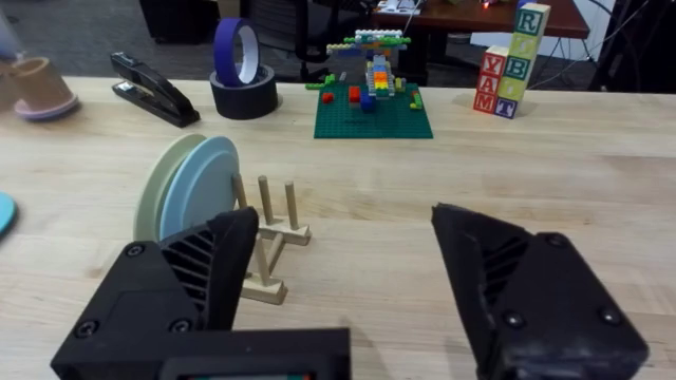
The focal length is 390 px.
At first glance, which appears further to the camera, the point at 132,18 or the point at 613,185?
the point at 132,18

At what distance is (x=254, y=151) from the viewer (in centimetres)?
49.8

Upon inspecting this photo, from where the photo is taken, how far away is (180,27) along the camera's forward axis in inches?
116.53

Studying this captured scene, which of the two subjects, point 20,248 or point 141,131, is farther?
point 141,131

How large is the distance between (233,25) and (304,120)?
0.154 metres

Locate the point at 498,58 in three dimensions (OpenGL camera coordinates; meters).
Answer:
(0.214, 0.174, -0.533)

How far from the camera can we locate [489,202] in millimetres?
421

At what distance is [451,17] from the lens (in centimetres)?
126.1

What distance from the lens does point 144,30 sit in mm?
3500

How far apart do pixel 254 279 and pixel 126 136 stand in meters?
0.331

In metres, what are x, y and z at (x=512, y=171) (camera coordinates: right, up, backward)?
(0.204, 0.016, -0.462)

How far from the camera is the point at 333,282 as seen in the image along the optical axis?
34.1cm

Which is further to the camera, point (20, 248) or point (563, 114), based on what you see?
point (563, 114)

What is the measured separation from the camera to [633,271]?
34.9cm

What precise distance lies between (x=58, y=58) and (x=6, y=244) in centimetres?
342.4

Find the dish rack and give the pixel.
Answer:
(269, 241)

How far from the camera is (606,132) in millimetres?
529

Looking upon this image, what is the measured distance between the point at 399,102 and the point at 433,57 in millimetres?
2251
